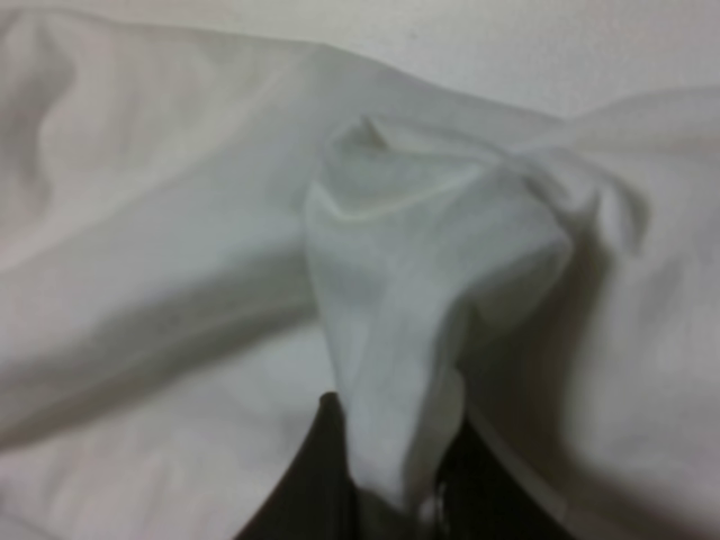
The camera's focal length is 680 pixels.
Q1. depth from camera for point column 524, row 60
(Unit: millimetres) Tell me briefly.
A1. The distance from the camera to point column 524, row 60 is 155 mm.

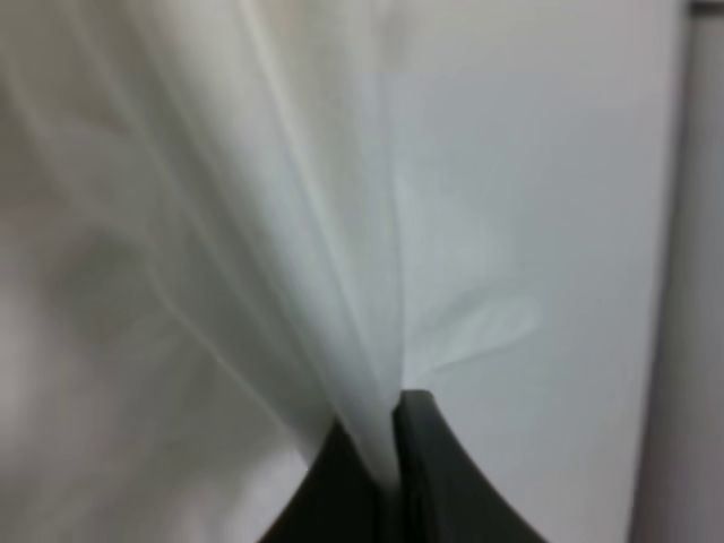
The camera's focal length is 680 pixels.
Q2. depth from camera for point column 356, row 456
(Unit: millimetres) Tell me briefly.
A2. The distance from the camera to point column 356, row 456 is 95 mm.

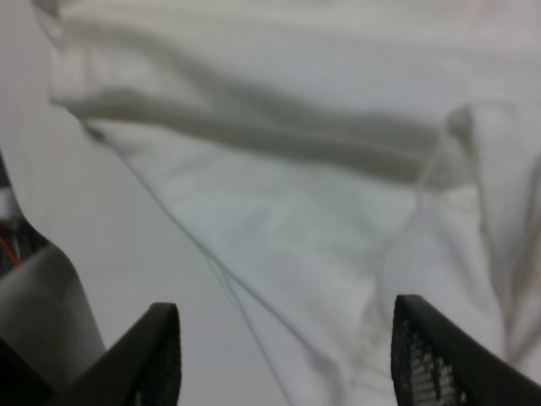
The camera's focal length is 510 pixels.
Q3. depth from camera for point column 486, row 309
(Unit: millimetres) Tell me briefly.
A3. The distance from the camera to point column 486, row 309 is 187 mm.

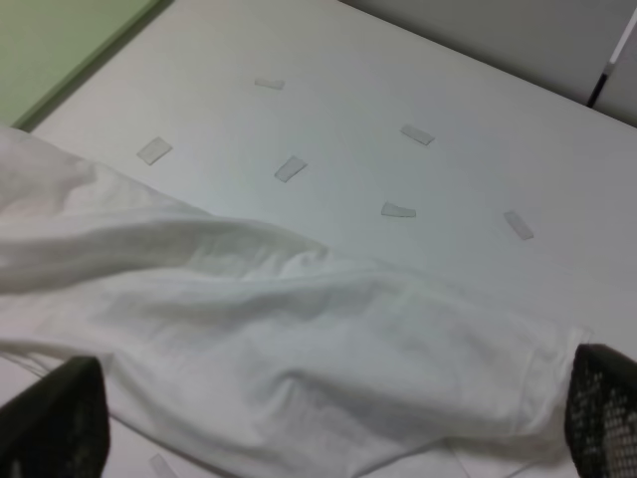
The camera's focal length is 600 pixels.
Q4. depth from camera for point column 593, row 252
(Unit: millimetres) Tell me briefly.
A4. The distance from the camera to point column 593, row 252 is 505 mm.

